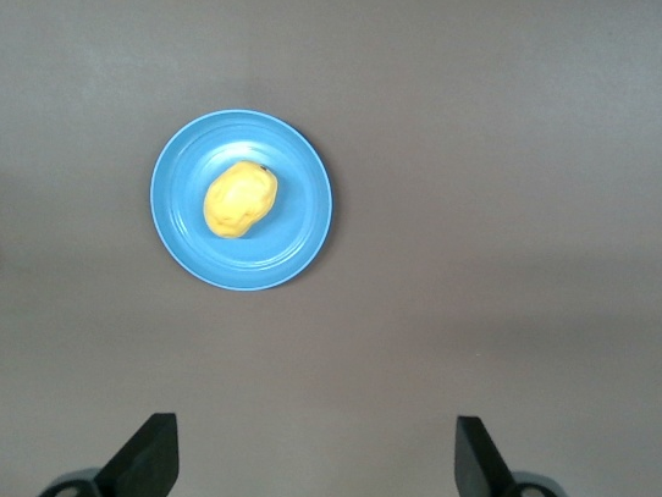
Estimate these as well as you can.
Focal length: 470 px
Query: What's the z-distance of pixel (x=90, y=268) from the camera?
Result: 57.2 centimeters
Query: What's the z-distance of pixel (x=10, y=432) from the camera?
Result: 62.2 centimeters
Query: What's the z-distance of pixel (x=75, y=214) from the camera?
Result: 56.1 centimeters
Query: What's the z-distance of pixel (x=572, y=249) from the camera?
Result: 53.2 centimeters
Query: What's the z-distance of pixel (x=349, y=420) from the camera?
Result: 58.7 centimeters
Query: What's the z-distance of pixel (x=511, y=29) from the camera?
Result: 49.3 centimeters
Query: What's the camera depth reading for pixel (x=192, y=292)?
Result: 57.0 centimeters
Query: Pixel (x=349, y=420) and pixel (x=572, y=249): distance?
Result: 33.7 centimeters
